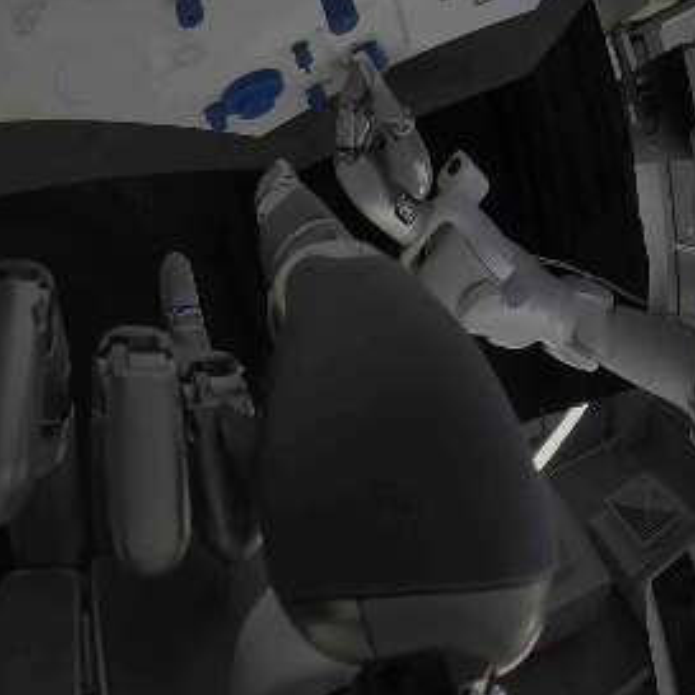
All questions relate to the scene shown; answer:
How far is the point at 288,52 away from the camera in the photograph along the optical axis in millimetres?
245

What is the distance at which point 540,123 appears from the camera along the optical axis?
122.8 cm

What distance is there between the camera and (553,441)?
1.678m

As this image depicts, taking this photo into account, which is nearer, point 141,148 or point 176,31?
point 176,31

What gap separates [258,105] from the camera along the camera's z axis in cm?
28.4

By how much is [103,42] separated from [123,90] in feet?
0.198

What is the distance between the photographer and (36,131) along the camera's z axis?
0.509 ft

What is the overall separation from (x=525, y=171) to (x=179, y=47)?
148.2 centimetres

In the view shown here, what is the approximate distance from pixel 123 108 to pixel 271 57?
0.422 ft

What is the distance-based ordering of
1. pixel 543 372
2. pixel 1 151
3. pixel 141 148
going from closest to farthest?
pixel 1 151 < pixel 141 148 < pixel 543 372

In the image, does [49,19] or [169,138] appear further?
[169,138]

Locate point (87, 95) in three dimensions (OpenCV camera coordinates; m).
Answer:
(-0.169, -0.138, 0.158)

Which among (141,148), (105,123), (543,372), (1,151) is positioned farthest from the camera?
(543,372)

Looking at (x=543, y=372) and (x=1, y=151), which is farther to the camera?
(x=543, y=372)

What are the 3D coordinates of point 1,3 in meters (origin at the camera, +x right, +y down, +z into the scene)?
(-0.137, -0.117, 0.060)

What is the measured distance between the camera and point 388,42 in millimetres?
286

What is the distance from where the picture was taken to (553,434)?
5.496ft

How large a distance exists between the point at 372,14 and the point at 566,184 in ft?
4.702

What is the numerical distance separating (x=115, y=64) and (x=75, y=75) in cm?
2.7

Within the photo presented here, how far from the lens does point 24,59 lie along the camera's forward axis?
0.311ft

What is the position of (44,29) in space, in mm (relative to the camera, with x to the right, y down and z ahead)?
(-139, -125, 89)

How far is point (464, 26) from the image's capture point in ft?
0.972

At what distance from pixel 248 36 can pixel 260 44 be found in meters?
0.045
